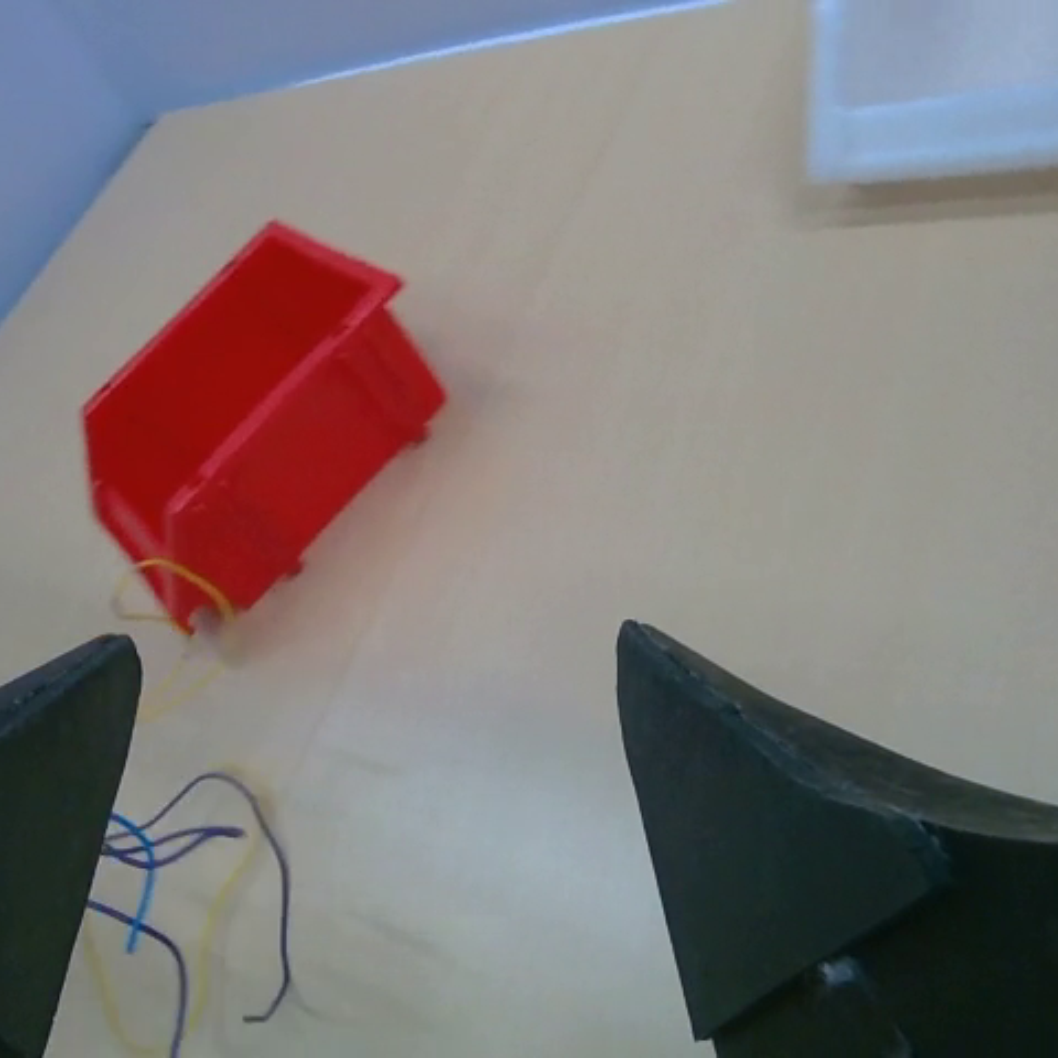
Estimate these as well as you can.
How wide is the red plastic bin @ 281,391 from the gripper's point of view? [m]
0.132 metres.

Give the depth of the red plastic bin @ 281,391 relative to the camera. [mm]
370 millimetres.

